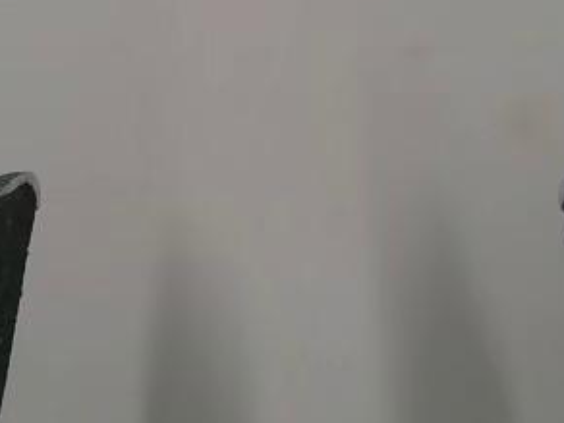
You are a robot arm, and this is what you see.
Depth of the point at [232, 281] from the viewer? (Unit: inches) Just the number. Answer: 5.4
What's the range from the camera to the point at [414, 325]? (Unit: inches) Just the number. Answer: 5.1
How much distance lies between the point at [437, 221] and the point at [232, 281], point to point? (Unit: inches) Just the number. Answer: 1.5
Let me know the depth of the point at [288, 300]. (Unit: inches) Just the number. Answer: 5.3
